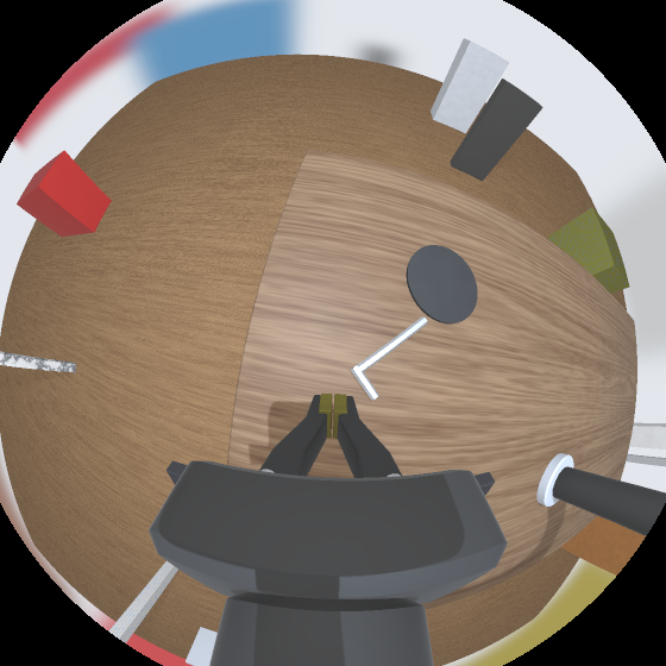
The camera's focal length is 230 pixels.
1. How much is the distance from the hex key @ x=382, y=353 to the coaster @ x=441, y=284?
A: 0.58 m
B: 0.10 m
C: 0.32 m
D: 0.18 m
B
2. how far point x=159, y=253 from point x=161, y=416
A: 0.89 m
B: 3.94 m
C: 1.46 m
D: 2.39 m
A
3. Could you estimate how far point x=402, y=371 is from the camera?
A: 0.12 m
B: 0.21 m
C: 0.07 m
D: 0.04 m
B
